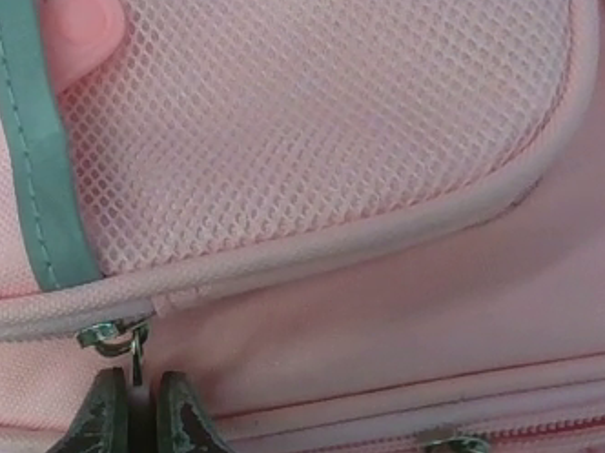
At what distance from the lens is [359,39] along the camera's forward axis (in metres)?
0.14

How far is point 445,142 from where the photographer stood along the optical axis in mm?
134

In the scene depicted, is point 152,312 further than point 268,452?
No

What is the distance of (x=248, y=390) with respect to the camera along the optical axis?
0.14m

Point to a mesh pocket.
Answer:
(310, 19)

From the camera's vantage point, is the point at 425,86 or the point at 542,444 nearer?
the point at 425,86

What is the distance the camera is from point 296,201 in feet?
0.43

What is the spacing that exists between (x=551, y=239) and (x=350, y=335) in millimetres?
38

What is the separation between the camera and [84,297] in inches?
4.90

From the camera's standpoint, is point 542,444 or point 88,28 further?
point 542,444

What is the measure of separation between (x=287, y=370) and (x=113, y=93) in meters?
0.06

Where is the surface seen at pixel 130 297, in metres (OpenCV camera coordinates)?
(-0.028, 0.011, 0.125)

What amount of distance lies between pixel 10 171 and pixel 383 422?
8.3 centimetres

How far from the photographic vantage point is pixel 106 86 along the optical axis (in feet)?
0.43

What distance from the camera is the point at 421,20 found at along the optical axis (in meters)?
0.14

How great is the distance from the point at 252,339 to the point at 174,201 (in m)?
0.03

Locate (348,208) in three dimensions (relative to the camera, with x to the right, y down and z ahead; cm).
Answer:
(0.7, -0.3, 13.1)

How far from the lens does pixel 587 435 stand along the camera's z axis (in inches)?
6.14
